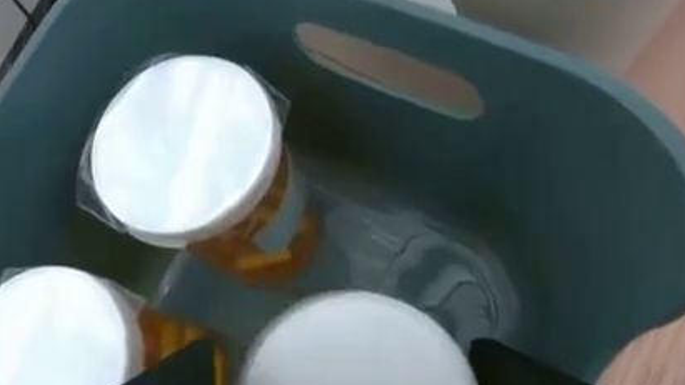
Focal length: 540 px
<question>Is the grey bin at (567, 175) less than 31 millimeters away from the gripper tips or not? True or false?</question>
<answer>False.</answer>
<question>What move in the gripper's own frame would carry the fingertips to the wide white cap at (185, 142) (mm)? Reply in plain English.</question>
<answer>To get to the wide white cap at (185, 142): 34 millimeters to the left, 42 millimeters up and 24 millimeters forward.</answer>
